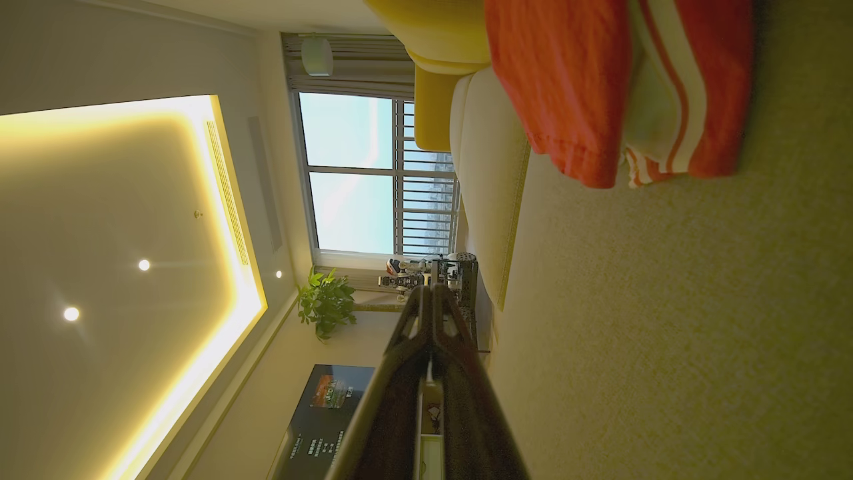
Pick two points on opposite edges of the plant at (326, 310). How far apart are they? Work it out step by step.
True span ~ 72.0 cm
Endpoints: (324, 276), (328, 338)
Span in pixels = sqrt((328 - 324)**2 + (338 - 276)**2) = 62 px
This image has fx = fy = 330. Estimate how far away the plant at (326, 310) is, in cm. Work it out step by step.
Depth = focal length * true span / span in pixels = 330 * 72.0 / 62 = 383.2 cm
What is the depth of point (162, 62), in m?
2.210
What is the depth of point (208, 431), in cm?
263.4
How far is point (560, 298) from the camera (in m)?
0.272
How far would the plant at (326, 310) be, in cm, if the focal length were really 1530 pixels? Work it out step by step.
Depth = focal length * true span / span in pixels = 1530 * 72.0 / 62 = 1776.8 cm
